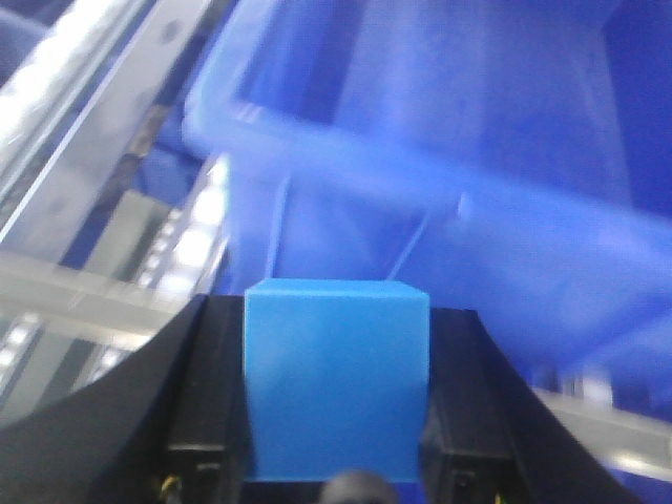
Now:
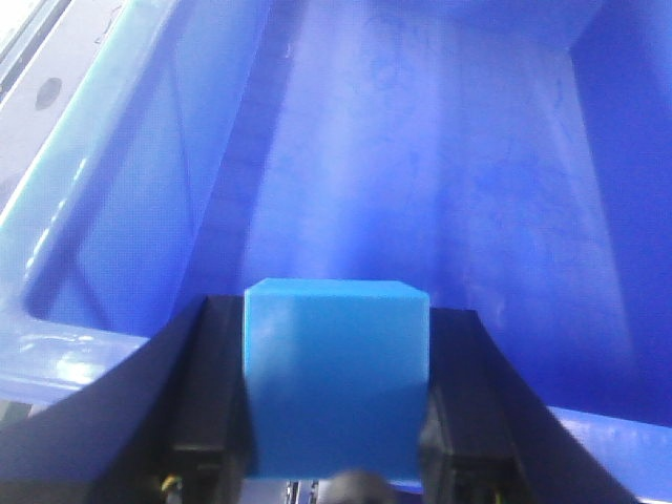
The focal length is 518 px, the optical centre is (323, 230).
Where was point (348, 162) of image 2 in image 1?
[405, 104]
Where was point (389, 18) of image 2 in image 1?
out of view
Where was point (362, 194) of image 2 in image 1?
[417, 129]
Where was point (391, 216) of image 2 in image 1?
[441, 148]
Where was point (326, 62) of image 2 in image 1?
[388, 25]
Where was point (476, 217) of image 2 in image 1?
[513, 154]
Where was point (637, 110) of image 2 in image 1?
[658, 71]
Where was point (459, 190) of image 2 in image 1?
[499, 132]
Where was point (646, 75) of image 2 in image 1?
[666, 41]
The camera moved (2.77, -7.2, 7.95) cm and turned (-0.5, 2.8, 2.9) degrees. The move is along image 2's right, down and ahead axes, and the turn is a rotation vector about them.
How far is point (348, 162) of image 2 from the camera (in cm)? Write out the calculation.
In image 1: (405, 104)
Lens distortion: small
Without the rotation = (405, 104) rotated by (0.5, -2.8, -2.9) degrees = (373, 97)
Disparity in y = 97 - 162 = -65 px
Pixels from centre = 97 - 230 = -133 px
Depth = (focal length * move down - pixels from centre * move ahead) / disparity = (518 * (-7.2) - (-133) * 7.95) / (-65) = (-3729.6 - (-1057.35)) / (-65) = -2672.25 / (-65) = 41.1 cm
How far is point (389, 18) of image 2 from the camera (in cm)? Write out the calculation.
In image 1: out of view, so can't triangulate
Depth: about 51.5 cm
